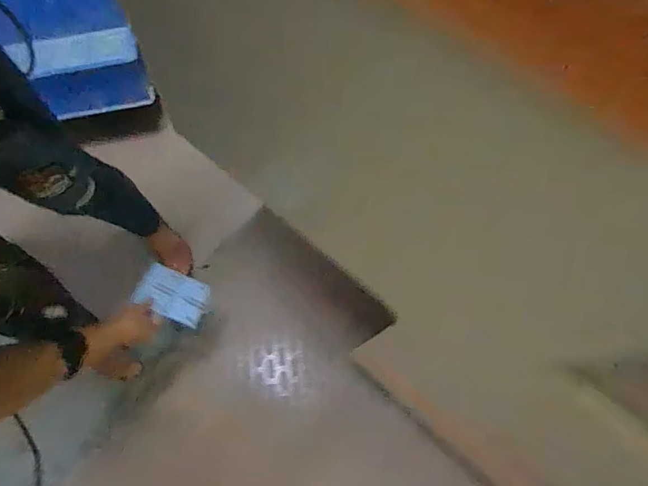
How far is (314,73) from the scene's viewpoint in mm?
479

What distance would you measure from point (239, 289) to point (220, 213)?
0.25 meters

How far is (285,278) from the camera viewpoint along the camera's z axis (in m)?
1.18

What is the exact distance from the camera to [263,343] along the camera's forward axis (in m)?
1.10

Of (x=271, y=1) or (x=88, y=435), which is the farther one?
(x=88, y=435)

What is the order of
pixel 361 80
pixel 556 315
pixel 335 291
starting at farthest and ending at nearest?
pixel 335 291
pixel 556 315
pixel 361 80

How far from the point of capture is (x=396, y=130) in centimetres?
52.0

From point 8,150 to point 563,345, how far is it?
806mm

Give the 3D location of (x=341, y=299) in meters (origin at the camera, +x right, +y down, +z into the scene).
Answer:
(0.048, 0.162, 1.140)

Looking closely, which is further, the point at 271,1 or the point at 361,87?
the point at 361,87

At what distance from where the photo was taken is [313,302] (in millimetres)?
1151

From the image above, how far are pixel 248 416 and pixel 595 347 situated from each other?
813 millimetres

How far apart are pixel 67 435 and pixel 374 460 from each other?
80.0 cm

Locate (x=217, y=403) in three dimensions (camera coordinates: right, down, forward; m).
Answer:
(-0.291, 0.436, 1.039)

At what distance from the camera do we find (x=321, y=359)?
3.568 feet

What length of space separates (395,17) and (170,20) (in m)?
0.25

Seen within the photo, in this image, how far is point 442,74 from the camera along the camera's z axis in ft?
1.51

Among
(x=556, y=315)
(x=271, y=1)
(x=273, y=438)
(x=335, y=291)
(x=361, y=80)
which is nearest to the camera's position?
(x=271, y=1)

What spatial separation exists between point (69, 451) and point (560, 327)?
3.773 ft

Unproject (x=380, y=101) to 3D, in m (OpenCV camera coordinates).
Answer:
(0.070, -0.177, 0.498)

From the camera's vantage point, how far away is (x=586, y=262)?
51.0cm

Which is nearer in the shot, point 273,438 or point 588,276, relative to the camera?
point 588,276

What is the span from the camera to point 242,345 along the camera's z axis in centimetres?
110.7
